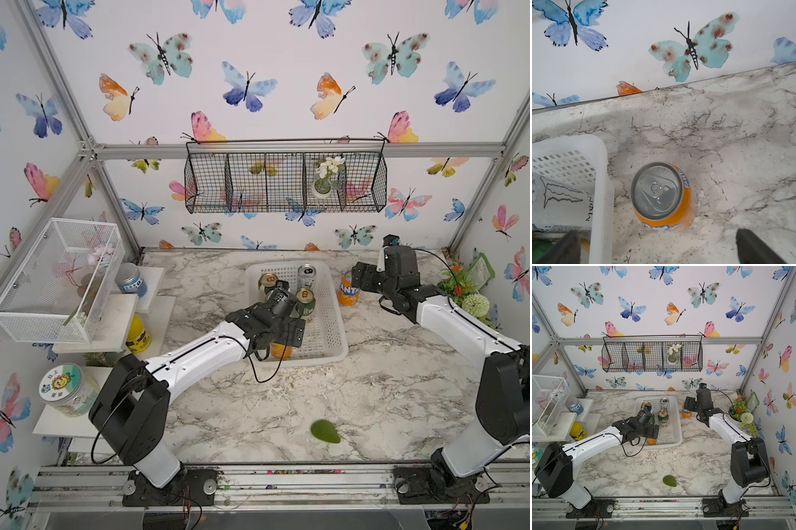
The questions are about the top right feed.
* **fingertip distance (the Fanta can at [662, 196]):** 80 mm
